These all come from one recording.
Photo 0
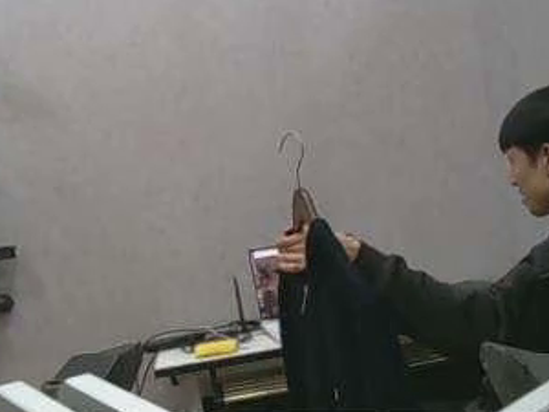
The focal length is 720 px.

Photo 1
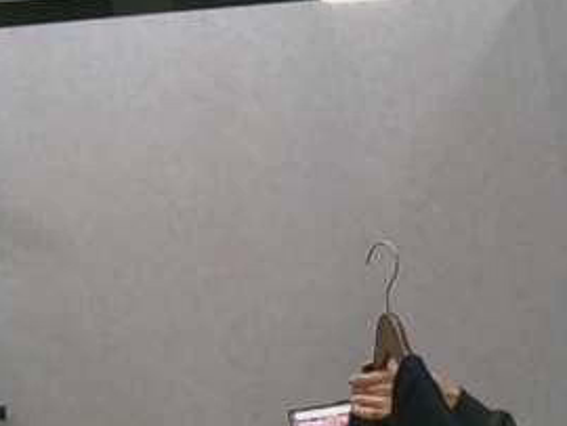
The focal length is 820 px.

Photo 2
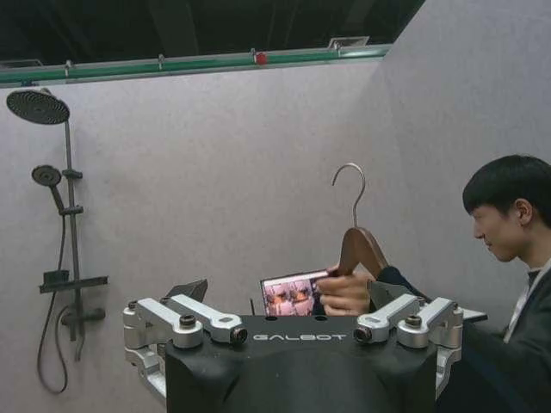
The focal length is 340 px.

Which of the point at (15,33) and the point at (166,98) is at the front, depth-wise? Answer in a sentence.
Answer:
The point at (166,98) is closest.
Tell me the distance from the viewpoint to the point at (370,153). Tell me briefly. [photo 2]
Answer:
1.99 m.
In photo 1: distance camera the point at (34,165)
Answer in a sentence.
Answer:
It's roughly 2.41 m from the lens.
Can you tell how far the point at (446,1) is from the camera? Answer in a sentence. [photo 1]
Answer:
It's 2.56 m away.
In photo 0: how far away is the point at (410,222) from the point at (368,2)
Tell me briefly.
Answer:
approx 0.80 m
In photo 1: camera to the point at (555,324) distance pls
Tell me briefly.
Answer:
Somewhere near 2.41 m.
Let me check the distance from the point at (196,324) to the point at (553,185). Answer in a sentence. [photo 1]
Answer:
That's roughly 1.16 m.
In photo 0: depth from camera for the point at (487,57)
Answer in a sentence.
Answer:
I'd estimate 2.53 m.
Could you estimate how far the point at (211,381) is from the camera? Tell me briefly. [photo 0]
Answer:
Roughly 1.97 m.
